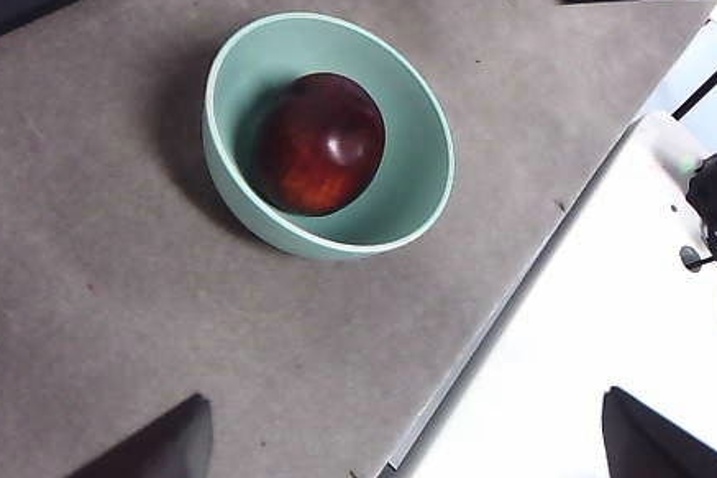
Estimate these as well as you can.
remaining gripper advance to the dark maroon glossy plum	216 mm
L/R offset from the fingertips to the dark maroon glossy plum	left 39 mm
